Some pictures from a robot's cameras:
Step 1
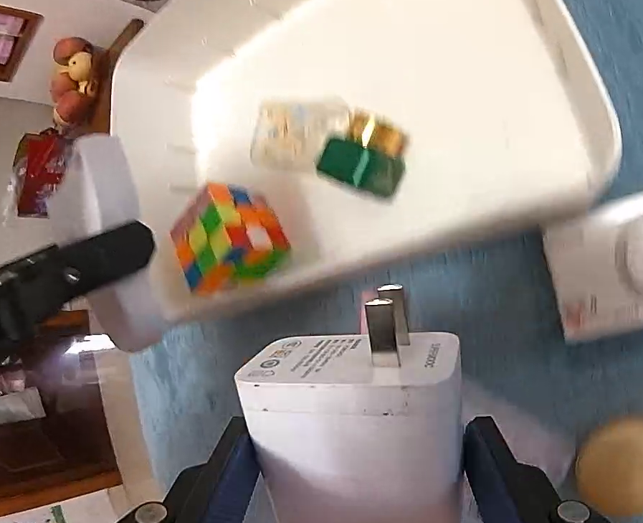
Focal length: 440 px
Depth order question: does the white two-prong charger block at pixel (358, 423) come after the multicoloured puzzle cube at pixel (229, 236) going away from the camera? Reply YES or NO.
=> NO
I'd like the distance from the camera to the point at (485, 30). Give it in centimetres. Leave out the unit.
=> 22.7
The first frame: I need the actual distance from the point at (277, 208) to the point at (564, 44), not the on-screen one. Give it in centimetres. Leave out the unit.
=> 22.3
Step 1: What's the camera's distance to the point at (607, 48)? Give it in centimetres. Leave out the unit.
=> 18.3
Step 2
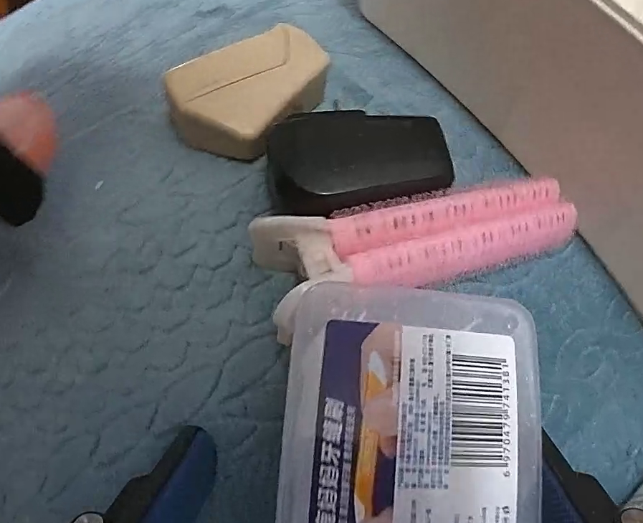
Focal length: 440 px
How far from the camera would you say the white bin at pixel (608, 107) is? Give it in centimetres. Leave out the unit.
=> 10.8
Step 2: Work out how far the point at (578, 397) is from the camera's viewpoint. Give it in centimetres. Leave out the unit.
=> 12.0
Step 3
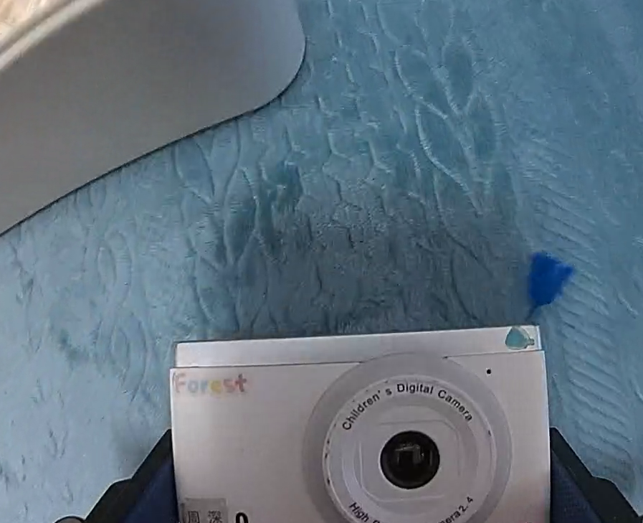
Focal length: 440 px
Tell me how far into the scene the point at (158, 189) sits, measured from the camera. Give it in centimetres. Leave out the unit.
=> 15.2
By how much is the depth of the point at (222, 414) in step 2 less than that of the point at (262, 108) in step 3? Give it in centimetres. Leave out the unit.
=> 3.1
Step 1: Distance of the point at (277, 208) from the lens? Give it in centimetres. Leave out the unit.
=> 32.0
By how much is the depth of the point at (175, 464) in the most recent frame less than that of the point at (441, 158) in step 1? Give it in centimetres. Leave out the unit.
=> 15.0
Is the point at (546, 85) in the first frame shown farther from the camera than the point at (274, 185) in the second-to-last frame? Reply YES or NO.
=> YES
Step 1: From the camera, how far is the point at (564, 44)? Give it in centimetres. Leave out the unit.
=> 14.5
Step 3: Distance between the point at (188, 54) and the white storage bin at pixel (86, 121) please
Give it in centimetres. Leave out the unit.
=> 4.1
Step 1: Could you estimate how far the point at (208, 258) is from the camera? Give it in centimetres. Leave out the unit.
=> 28.3
